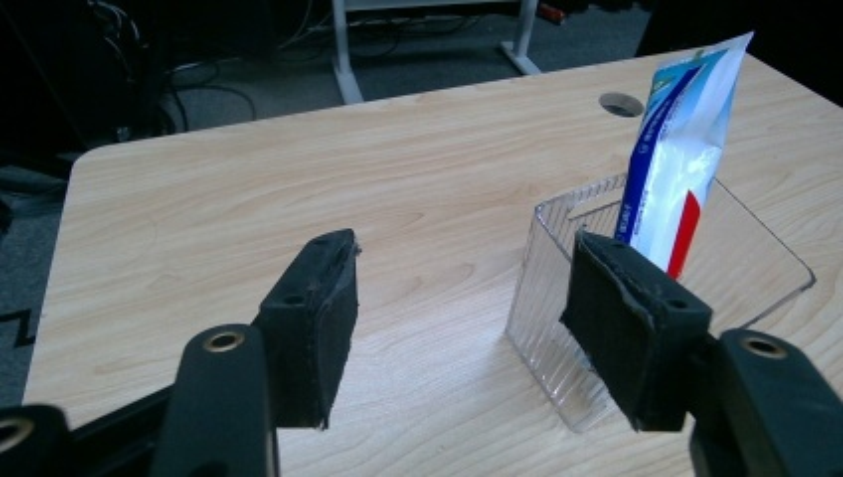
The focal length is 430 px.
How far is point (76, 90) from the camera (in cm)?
112.2
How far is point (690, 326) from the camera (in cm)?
6.8
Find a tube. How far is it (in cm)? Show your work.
Position in the image: (674, 158)
Edge pixels: (639, 134), (721, 157)
Apparent size = √((721 − 639)² + (157 − 134)²) = 85 px
Physical size ≈ 4.3 cm
Depth = focal length × physical size / apparent size = 430 × 4.3 / 85 = 21.8 cm
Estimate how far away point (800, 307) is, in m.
0.317
